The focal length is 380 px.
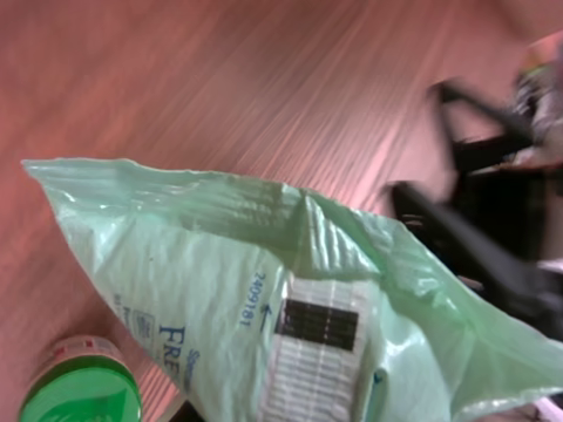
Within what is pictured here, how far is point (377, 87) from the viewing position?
45.7cm

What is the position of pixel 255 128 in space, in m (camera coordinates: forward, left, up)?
(0.377, 0.026, 0.081)

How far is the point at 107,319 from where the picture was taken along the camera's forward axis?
1.006 feet

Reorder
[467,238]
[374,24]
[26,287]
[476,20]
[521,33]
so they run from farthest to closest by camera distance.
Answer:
[521,33], [476,20], [374,24], [26,287], [467,238]

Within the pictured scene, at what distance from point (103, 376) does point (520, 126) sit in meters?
0.30

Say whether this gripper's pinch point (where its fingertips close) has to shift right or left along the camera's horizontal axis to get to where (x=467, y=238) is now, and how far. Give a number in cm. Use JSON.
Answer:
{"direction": "right", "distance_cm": 8.9}

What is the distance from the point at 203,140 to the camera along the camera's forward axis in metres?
0.35

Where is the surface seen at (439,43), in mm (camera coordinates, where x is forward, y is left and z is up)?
(516, -219, 231)

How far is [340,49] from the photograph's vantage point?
0.43 meters

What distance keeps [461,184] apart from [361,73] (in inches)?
9.08

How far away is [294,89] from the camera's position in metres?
0.40

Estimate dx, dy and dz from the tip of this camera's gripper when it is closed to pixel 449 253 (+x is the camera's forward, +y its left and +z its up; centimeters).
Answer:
(9.4, -8.3, 1.2)

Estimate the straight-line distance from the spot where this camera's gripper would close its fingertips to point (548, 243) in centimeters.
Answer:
18.2

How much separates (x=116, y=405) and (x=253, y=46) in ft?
1.07

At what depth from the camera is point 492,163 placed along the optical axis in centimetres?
25.7

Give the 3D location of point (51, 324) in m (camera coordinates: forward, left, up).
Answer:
(0.289, 0.173, -0.085)

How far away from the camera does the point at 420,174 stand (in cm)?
48.6

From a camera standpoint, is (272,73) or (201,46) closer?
(201,46)

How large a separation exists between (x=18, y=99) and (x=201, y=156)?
0.463 ft

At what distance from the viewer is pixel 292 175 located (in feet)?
1.29

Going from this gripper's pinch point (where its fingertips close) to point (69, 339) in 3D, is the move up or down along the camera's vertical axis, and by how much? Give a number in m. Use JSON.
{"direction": "down", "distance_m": 0.062}

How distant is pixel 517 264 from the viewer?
18.9 cm

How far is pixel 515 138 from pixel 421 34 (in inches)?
12.74

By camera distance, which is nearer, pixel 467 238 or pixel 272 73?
pixel 467 238

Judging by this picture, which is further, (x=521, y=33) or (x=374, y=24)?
(x=521, y=33)

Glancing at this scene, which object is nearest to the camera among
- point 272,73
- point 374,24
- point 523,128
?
point 523,128

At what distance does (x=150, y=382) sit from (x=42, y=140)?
0.21 metres
